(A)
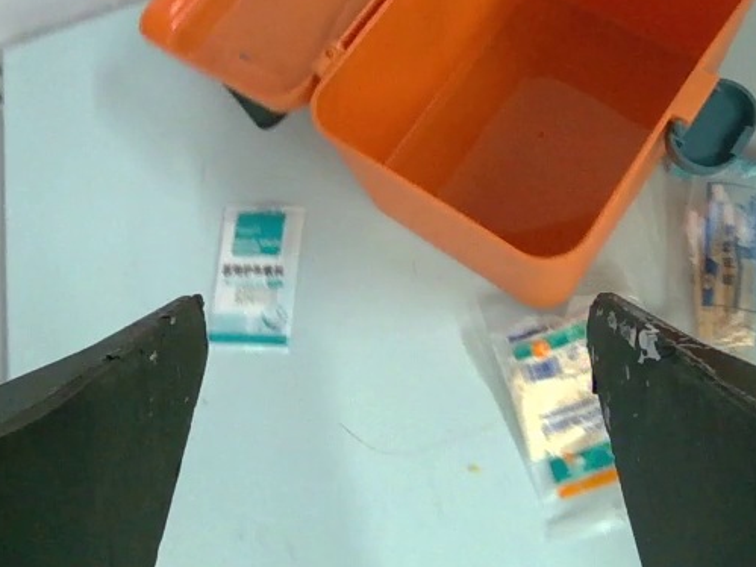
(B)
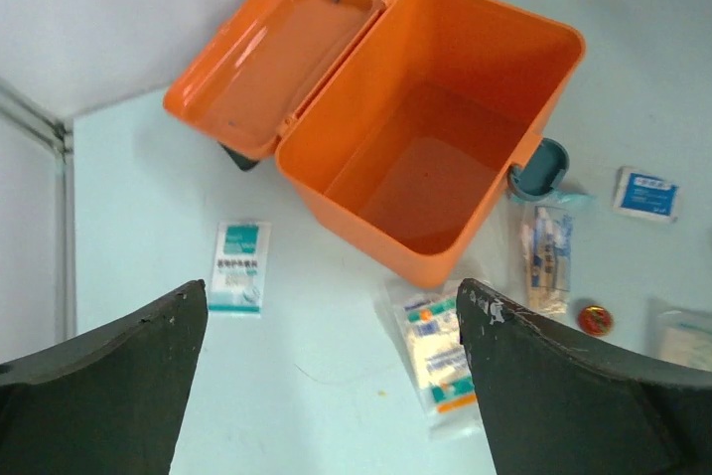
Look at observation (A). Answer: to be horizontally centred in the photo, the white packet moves right.
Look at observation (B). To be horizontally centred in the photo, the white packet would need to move right.
